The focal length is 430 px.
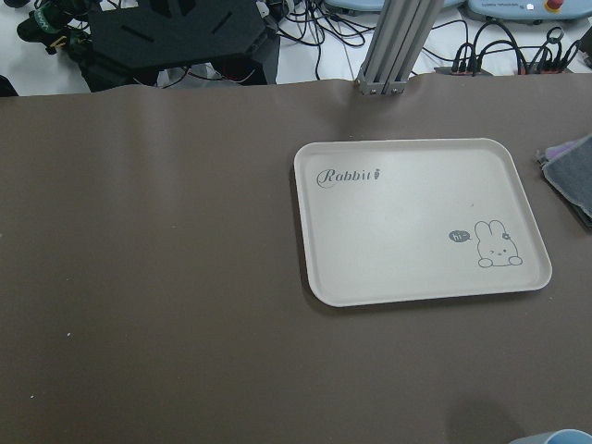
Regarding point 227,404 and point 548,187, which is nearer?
point 227,404

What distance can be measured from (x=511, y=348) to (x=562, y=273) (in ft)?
0.428

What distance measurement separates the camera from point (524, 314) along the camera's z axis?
1.688ft

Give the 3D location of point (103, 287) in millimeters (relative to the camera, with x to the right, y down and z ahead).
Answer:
(-211, 69, 470)

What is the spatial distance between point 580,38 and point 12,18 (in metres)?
1.107

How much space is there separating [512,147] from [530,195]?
0.079 m

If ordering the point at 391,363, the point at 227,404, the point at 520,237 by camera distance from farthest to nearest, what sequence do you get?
1. the point at 520,237
2. the point at 391,363
3. the point at 227,404

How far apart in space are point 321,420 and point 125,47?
0.538 metres

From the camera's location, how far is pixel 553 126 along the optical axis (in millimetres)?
648

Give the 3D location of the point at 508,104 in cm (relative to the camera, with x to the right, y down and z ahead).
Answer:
(32.4, -18.4, 65.6)

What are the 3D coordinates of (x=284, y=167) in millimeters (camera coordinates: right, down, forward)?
(-16, -74, 562)

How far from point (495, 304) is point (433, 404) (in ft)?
0.475

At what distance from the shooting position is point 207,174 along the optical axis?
0.545 meters

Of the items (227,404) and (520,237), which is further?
(520,237)

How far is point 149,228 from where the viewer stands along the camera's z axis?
50.6 centimetres

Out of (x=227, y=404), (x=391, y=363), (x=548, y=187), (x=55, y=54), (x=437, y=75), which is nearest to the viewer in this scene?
(x=227, y=404)

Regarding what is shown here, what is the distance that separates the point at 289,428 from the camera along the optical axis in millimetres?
433

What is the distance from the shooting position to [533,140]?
63.2 cm

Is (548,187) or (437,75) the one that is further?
(437,75)

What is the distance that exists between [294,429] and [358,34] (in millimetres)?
715

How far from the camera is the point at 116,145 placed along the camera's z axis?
21.55 inches

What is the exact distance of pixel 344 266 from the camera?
1.681 feet

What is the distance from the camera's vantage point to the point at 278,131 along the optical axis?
0.586m
